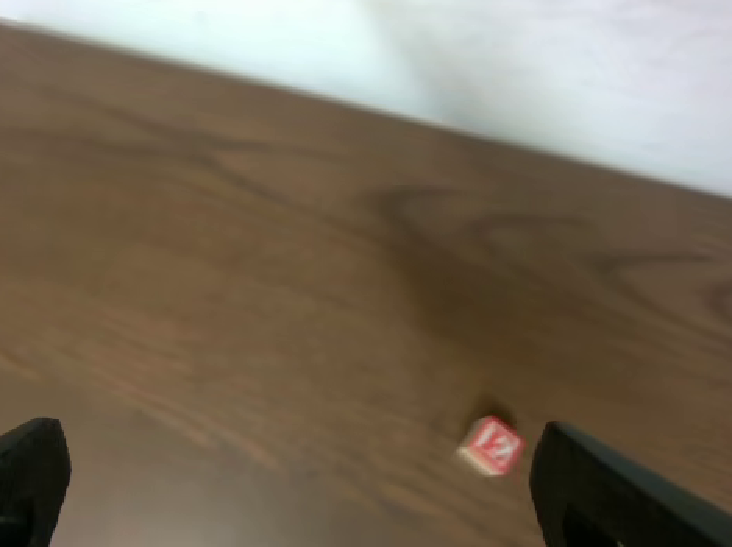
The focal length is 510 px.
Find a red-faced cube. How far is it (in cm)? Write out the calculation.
Pixel: (490, 448)
Edge pixels: (476, 469), (507, 427)
Apparent span = sqrt((507 - 476)^2 + (469 - 427)^2) = 52 px
Physical span ≈ 3.8 cm
Depth = focal length * physical span / apparent span = 510 * 3.8 / 52 = 37.3 cm
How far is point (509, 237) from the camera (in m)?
0.458
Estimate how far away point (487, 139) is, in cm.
50.2
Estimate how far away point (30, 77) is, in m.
0.556
